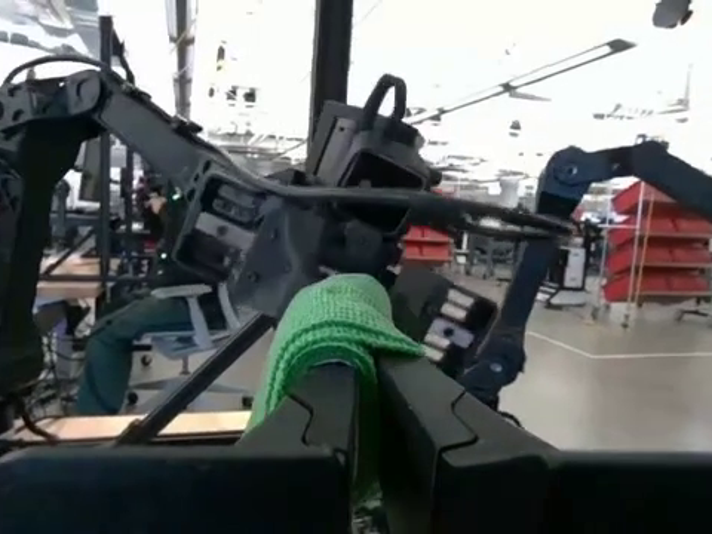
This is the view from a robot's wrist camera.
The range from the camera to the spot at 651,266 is 5.20 m.
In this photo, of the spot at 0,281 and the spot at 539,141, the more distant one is the spot at 539,141.
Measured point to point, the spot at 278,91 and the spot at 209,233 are 4.70 m apart.
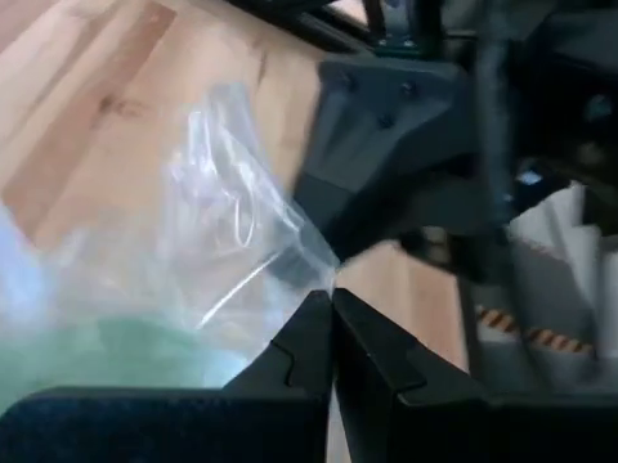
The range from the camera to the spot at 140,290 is 0.25 m.
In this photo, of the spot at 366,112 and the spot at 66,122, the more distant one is the spot at 66,122.
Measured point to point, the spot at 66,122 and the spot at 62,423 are 0.31 m apart.
